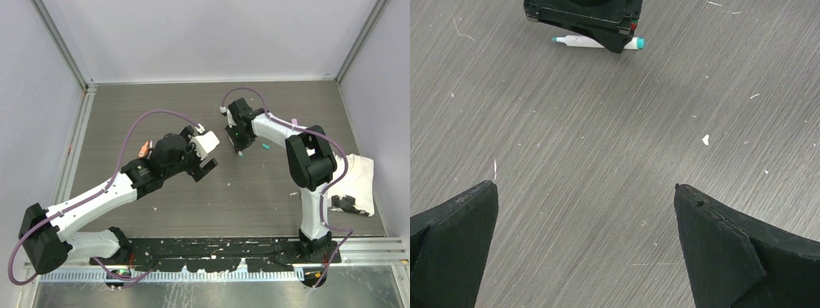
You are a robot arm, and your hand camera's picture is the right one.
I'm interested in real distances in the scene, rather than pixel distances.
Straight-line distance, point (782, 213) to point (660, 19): 239 millimeters.
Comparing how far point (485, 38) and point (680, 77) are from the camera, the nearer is point (680, 77).
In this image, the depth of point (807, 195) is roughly 305 millimeters.
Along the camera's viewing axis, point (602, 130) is 355 millimeters out.
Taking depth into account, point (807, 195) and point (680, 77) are 166 millimeters apart.
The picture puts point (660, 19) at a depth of 365 millimeters.
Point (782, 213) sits 307 millimeters from the camera.
